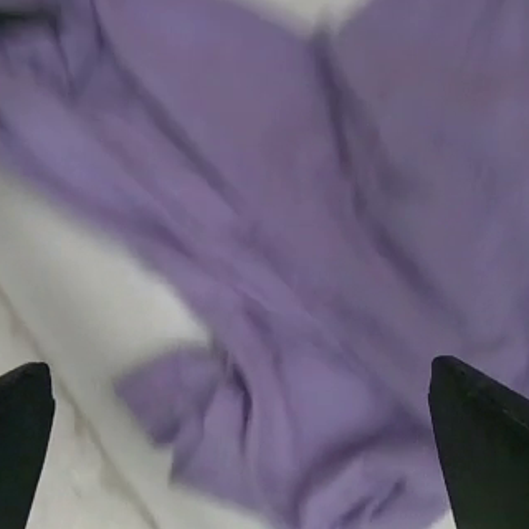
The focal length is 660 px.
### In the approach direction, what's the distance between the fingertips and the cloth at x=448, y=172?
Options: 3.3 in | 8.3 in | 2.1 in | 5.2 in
8.3 in

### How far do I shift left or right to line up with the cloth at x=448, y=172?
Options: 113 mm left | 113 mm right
113 mm right

